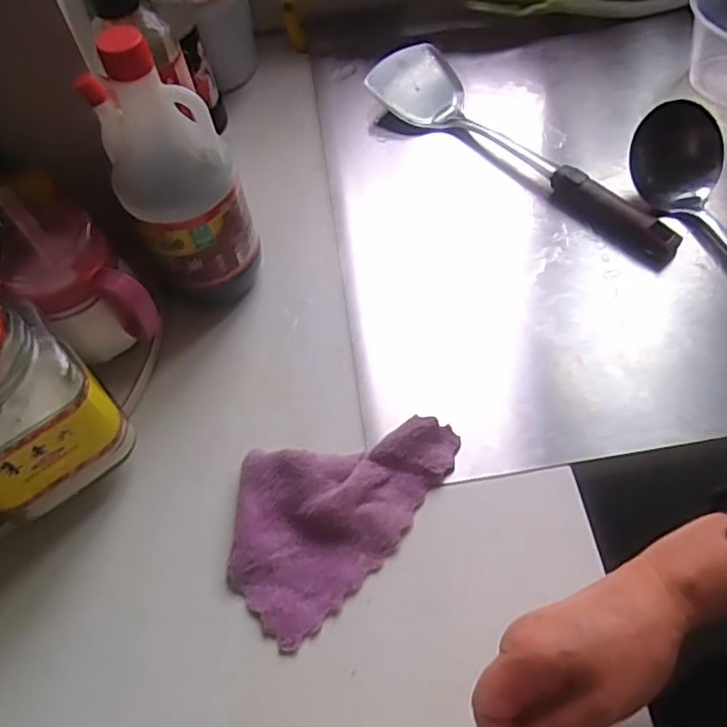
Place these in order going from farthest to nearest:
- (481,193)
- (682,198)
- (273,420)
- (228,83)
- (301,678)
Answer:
(228,83), (481,193), (682,198), (273,420), (301,678)

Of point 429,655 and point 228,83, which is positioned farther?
point 228,83

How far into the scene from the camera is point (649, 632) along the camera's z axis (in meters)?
0.300

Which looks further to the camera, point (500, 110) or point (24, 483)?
point (500, 110)

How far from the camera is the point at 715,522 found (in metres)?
0.327

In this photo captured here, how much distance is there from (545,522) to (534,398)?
0.307ft

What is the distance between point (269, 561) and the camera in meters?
0.424

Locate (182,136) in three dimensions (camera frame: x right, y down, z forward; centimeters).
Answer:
(-12.0, -15.2, 42.6)

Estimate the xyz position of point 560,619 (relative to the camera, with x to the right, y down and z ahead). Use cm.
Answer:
(10.0, 12.9, 31.9)

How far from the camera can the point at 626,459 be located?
0.448 m

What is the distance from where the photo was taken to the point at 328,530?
0.427 metres

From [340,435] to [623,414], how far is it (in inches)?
8.28

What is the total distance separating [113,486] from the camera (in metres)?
0.482

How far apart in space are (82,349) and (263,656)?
25.5cm

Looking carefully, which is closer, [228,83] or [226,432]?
[226,432]

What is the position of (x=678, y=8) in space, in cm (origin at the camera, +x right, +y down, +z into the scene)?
(36.7, -41.4, 71.1)

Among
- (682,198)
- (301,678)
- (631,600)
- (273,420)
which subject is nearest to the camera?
(631,600)

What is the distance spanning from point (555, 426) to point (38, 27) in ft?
1.416

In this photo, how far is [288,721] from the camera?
38.1cm

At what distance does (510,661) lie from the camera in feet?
1.047

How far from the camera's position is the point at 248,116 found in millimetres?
668

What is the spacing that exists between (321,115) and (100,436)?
16.91 inches

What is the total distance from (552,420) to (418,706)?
211 mm
